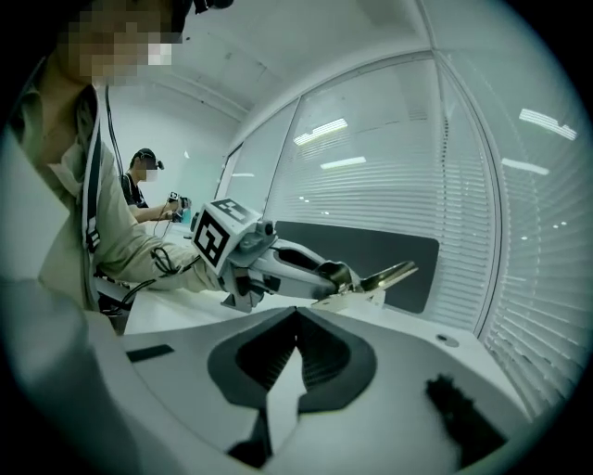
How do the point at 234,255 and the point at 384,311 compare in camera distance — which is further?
the point at 384,311

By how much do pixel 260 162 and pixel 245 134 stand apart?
1.45 m

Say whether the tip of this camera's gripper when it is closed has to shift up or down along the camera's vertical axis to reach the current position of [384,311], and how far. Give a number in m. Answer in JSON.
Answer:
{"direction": "down", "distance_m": 0.200}

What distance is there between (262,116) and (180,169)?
2.02 m

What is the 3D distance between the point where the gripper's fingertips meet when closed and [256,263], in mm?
64

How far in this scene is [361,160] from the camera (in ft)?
2.05

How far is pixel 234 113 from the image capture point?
2.63 m

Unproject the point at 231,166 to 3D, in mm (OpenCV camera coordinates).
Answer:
(-1300, -1352, 2447)

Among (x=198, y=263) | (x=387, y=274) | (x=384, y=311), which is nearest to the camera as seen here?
(x=387, y=274)

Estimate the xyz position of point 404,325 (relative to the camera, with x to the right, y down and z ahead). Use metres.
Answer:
(0.301, 0.253, 0.296)

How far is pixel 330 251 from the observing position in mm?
635

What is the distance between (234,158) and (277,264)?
304.2cm

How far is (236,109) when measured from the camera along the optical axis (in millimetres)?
2623

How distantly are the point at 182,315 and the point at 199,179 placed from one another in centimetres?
329.6

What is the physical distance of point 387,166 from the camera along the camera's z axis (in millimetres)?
535

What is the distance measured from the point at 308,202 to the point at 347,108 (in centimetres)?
74.0

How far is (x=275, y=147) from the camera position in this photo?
1.26 meters

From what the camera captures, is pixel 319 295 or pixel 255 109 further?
pixel 255 109

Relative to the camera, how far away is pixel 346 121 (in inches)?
28.58

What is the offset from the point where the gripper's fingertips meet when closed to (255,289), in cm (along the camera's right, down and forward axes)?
(-5.0, 2.1, 7.2)

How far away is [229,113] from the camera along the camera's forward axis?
2567mm

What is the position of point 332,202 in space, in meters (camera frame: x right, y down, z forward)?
(0.181, -0.169, 0.705)

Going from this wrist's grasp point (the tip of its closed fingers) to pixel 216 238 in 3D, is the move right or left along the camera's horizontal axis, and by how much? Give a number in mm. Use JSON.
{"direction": "left", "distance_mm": 87}

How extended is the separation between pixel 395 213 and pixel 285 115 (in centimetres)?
158.6

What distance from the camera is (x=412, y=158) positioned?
1.514 feet

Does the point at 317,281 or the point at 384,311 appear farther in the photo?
the point at 384,311

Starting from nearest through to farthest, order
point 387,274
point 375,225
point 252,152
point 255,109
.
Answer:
point 387,274 < point 375,225 < point 252,152 < point 255,109
